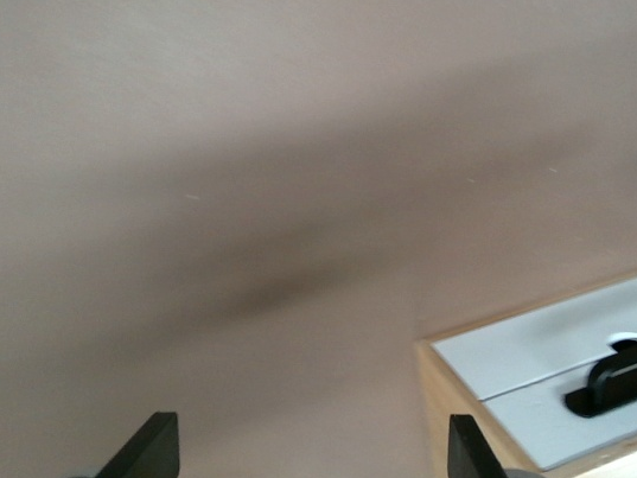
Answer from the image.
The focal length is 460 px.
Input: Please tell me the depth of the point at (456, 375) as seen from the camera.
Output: 41.9 centimeters
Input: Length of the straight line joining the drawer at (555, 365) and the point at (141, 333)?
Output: 37.4 centimeters
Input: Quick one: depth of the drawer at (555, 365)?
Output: 40.0 centimeters
